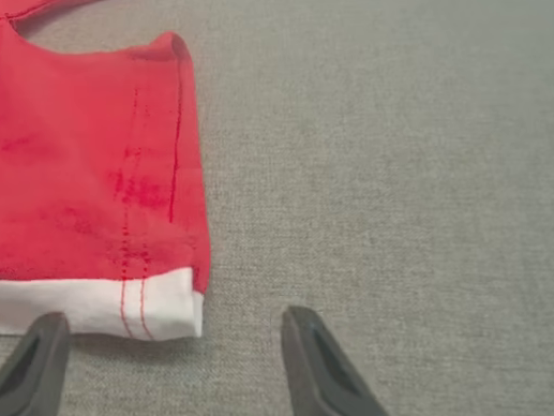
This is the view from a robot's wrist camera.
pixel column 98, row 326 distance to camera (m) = 0.114
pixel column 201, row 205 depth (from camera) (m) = 0.164
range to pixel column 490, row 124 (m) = 0.194
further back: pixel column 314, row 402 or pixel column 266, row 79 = pixel column 266, row 79
